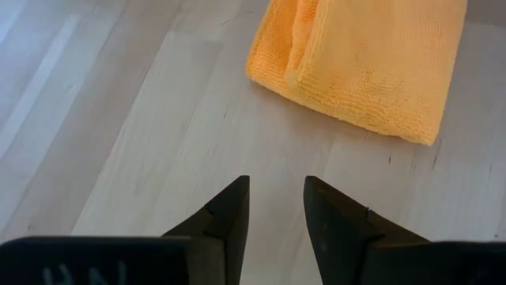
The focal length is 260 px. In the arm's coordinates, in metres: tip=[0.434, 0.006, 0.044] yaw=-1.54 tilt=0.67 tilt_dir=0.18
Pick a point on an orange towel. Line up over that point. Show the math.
Orange towel: pixel (353, 56)
Going straight down, the gripper lands at: (281, 200)
Gap right in the picture ≈ 0.043 m
Gap up in the picture ≈ 0.077 m
Picture right, in the arm's axes = (cos(yaw), sin(yaw)) = (cos(-1.54), sin(-1.54)) = (0.031, -1.000)
Picture up, in the arm's axes = (-sin(yaw), cos(yaw)) = (1.000, 0.031)
Move = gap right × picture right + gap up × picture up = 0.043 × (0.031, -1.000) + 0.077 × (1.000, 0.031) = (0.078, -0.041) m
Goal = tip + move = (0.434, 0.006) + (0.078, -0.041) = (0.512, -0.035) m
Distance to move = √(0.078² + (-0.041)²) = 0.088 m
Lined up to begin with (within 0.02 m)? 0.088 ≥ 0.02, so no
